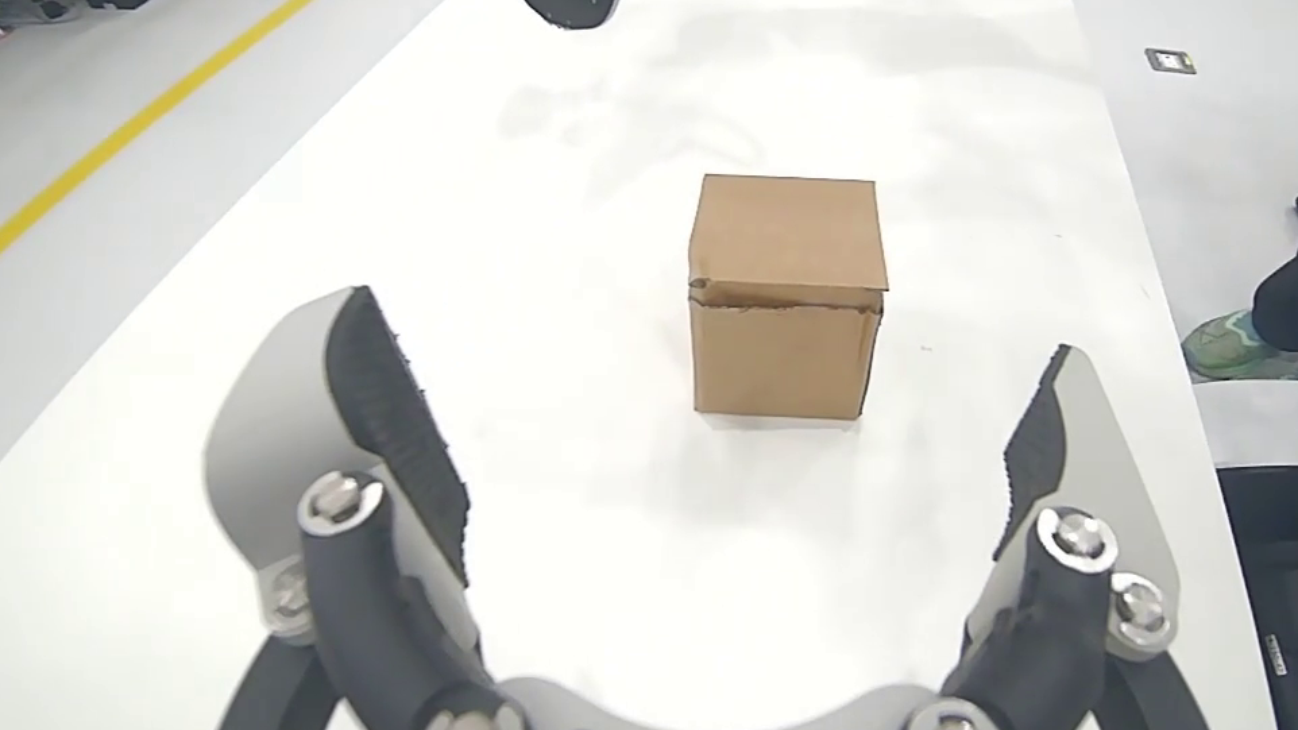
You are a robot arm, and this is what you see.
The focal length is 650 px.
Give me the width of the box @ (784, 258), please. The box @ (784, 258): about 7.6 centimetres.
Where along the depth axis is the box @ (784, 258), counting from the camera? Estimated at 25.9 centimetres.
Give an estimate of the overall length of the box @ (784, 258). Estimated 10.9 centimetres.
